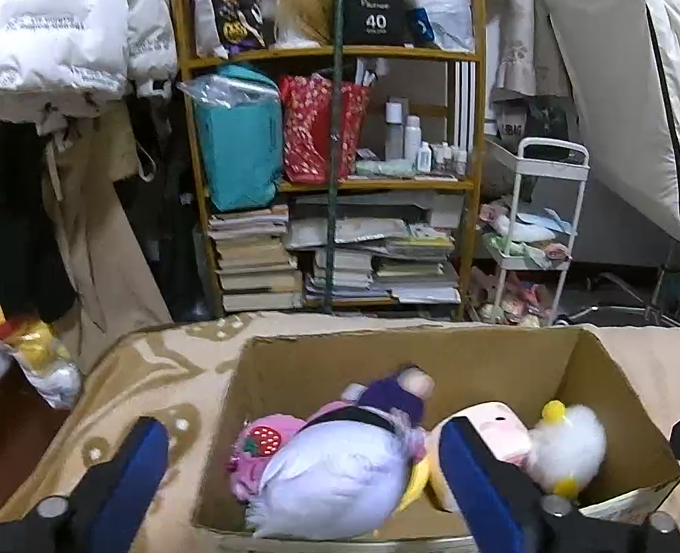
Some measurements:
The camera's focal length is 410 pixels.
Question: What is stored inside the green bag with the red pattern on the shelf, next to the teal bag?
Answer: The patterned bag is red, and its contents aren't visible.

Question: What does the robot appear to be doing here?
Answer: Picking up or sorting plush toys

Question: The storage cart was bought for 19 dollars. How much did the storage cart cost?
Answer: The storage cart cost 19 dollars.

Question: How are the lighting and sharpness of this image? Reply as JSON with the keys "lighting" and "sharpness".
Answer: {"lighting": "indoor, moderate", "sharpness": "somewhat soft"}

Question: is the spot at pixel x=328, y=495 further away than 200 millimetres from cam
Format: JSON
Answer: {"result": false}

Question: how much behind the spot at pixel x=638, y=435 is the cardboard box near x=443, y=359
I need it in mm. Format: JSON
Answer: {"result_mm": 83}

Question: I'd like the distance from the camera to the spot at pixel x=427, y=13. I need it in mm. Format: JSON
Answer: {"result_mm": 807}

